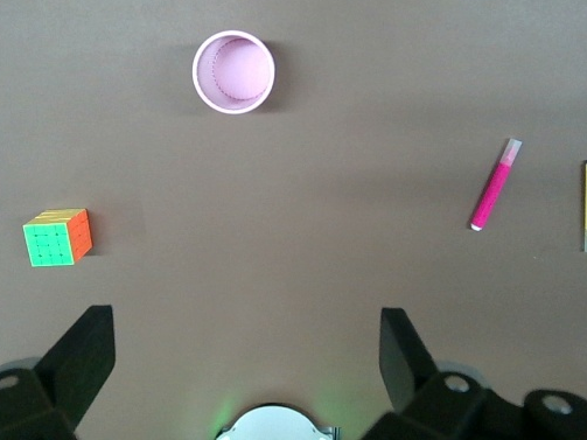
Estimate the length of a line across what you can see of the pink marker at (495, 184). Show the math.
Physical span ~ 13.0 cm
Endpoints: (475, 229), (516, 140)
Span in pixels = sqrt((516 - 475)**2 + (229 - 140)**2) = 98 px
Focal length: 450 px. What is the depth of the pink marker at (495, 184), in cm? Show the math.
Depth = focal length * physical span / span in pixels = 450 * 13.0 / 98 = 59.7 cm
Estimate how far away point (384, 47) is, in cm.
57.2
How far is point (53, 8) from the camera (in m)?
0.576
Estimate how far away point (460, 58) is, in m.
0.572
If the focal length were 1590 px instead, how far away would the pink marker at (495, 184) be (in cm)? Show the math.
Depth = focal length * physical span / span in pixels = 1590 * 13.0 / 98 = 210.9 cm
